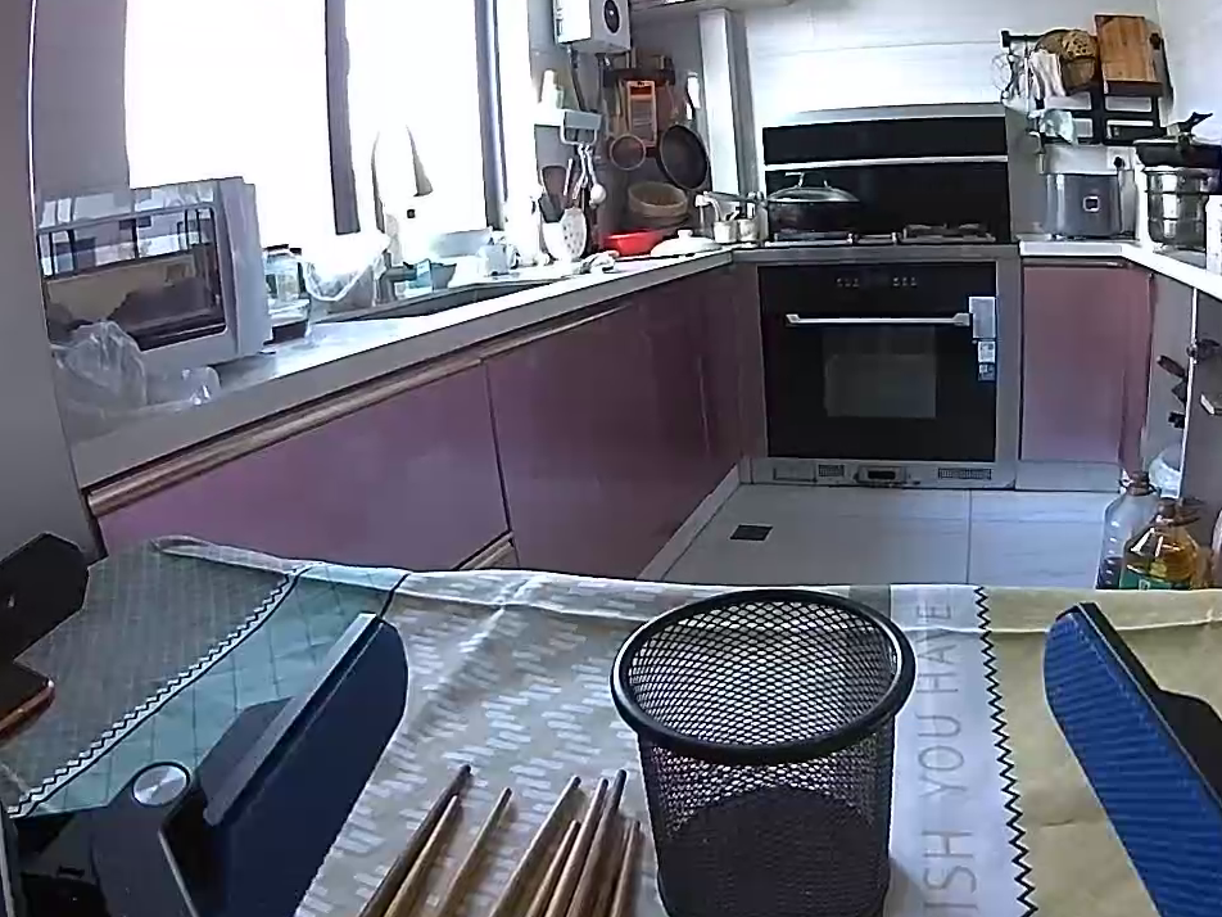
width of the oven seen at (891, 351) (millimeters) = 800
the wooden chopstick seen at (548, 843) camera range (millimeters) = 263
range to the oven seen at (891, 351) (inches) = 94
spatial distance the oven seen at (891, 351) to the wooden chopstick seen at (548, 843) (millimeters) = 2238
